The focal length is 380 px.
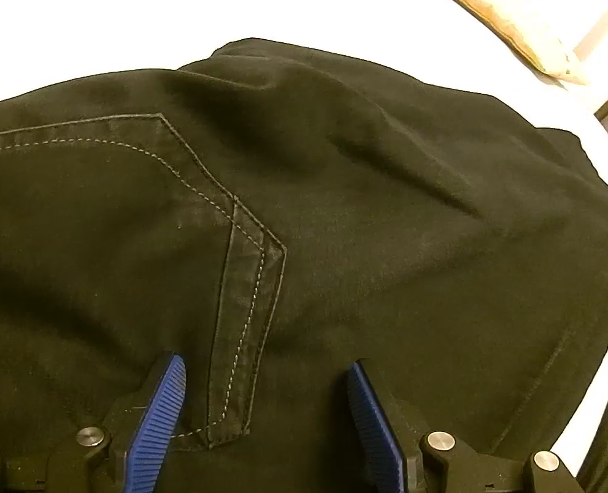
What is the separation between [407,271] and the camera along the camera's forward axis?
5.74 inches

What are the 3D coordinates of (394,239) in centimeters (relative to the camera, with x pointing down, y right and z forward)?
(-0.3, 3.6, 14.9)

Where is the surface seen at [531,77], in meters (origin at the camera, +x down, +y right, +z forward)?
(-0.435, 0.590, 0.763)

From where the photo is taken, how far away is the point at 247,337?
12.3 centimetres

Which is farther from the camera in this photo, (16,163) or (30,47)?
(30,47)

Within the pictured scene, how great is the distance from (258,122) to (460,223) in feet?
0.324

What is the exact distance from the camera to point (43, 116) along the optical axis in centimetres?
12.2

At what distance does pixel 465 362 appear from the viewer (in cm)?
13.9

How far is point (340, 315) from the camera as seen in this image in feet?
0.439

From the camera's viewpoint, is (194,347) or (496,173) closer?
(194,347)

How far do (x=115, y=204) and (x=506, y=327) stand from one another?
17.0 centimetres

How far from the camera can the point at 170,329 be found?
0.120 metres

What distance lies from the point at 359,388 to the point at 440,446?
3.6cm

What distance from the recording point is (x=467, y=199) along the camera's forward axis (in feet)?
0.543

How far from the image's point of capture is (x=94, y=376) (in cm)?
10.6

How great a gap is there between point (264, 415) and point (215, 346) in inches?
1.14

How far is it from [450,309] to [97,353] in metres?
0.137

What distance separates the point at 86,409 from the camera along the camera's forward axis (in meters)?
0.099

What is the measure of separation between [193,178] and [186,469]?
104 millimetres

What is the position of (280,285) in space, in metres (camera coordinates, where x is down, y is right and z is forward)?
(0.014, -0.008, 0.130)

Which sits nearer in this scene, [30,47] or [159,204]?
[159,204]
